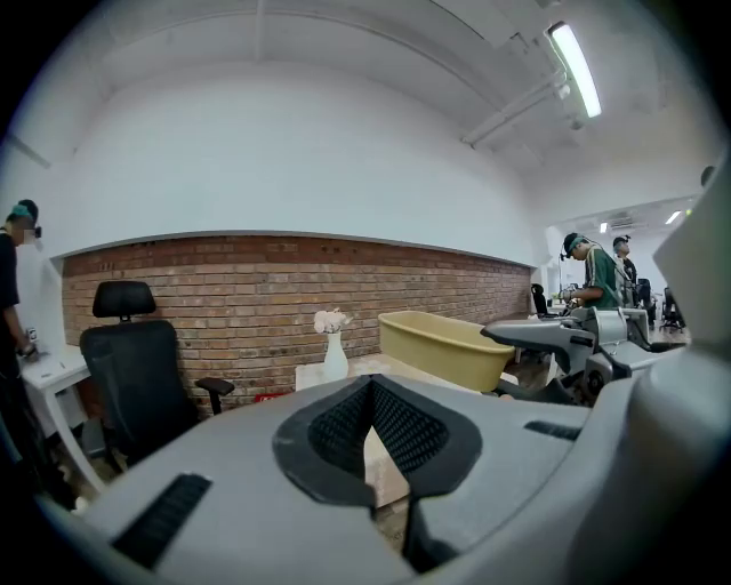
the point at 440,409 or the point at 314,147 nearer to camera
The point at 440,409.
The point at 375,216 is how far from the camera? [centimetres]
100.3 cm.
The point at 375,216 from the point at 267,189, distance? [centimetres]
62.9 cm.
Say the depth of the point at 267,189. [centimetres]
76.3 cm.
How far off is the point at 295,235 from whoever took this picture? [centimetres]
89.2 cm.
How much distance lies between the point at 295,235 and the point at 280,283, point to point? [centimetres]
28.3 cm.
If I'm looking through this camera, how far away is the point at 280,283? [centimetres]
91.9 cm.
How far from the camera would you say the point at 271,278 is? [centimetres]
90.0 cm.
